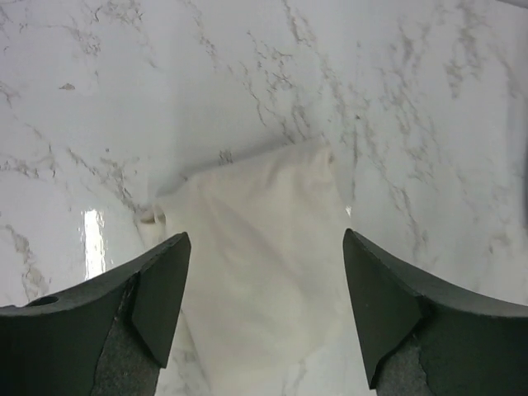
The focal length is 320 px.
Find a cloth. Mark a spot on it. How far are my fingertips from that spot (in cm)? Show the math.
Where the fingertips would meet: at (265, 239), depth: about 14.9 cm
Cloth: at (265, 219), depth: about 32.3 cm
Ahead = object depth - fingertip depth = 32.3 - 14.9 = 17.4 cm
Right of the fingertips: about -0.2 cm
Down from the fingertips: about 0.1 cm
Straight-line distance = sqrt(ahead^2 + right^2 + down^2) = sqrt(17.4^2 + (-0.2)^2 + 0.1^2) = 17.4 cm
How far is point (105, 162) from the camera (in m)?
0.296
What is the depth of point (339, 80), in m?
0.365
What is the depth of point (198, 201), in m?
0.309
